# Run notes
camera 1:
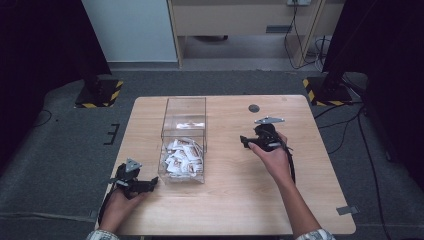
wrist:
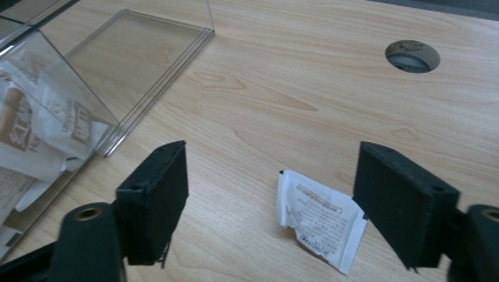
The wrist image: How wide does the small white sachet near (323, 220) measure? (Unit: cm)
5.9

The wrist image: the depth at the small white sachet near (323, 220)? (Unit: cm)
17.1

